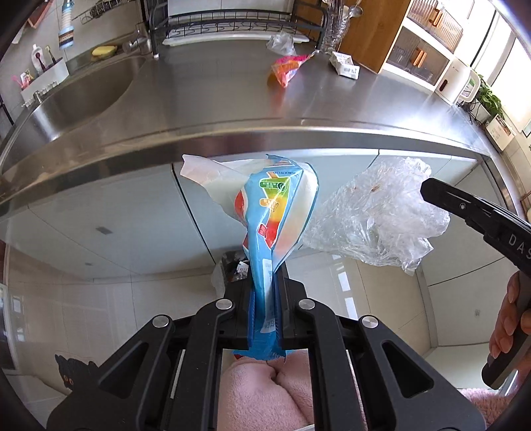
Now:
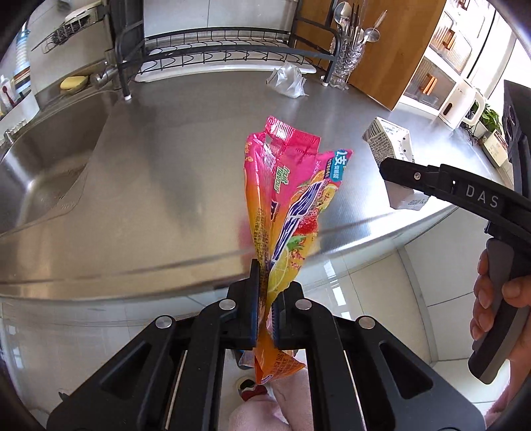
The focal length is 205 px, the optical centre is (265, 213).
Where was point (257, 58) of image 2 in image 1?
[259, 30]
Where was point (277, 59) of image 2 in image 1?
[275, 30]
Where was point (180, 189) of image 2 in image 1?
[194, 95]
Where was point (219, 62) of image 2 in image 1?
[229, 32]
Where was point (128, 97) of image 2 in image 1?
[156, 55]
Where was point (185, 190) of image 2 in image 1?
[198, 95]
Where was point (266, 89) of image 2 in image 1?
[267, 53]
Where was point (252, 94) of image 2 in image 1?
[253, 53]
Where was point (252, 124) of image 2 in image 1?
[250, 67]
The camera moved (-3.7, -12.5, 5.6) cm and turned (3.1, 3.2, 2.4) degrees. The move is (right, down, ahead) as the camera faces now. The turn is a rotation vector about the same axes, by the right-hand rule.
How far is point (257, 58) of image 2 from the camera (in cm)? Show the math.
Same point in image 1: (259, 30)
Lens distortion: too large to triangulate
Depth: about 29.8 cm
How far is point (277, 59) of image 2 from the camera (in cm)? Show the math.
Same point in image 1: (275, 30)
Lens distortion: too large to triangulate
Depth: about 32.2 cm
